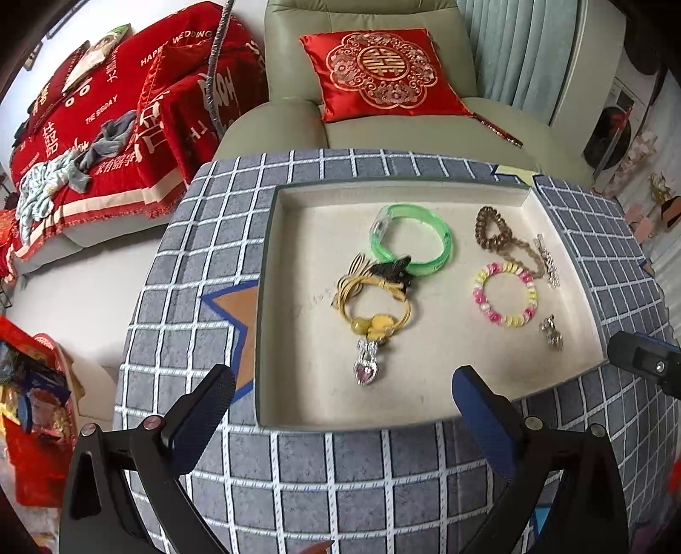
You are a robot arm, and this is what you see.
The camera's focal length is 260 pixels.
distance the surface at column 419, row 70 and the surface at column 326, row 419
82.2 cm
distance the surface at column 425, row 338 and the surface at column 544, row 159
62.3 cm
distance the surface at column 494, row 397 and the surface at column 372, row 91
71.3 cm
Along the viewing direction, how far away is the surface at column 494, row 397?
7.9 cm
Depth check: is the surface at column 544, row 159 in front of the surface at column 425, row 338 from the camera's point of view?
no
Is the surface at column 326, row 419 more in the foreground than the surface at column 372, row 91?
yes
Along the viewing direction, how far away is the surface at column 419, row 70?
51.9 cm
